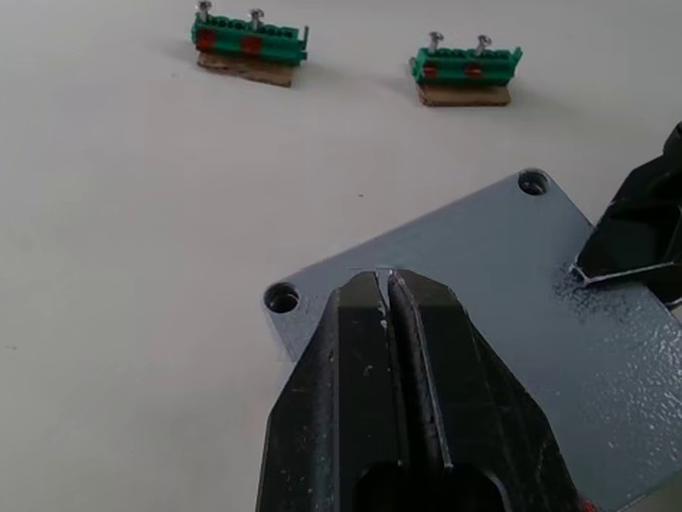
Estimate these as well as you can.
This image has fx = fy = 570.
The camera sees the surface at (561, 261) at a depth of 5.0 inches.
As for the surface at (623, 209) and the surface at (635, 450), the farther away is the surface at (623, 209).
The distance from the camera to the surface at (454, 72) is 9.7 inches.
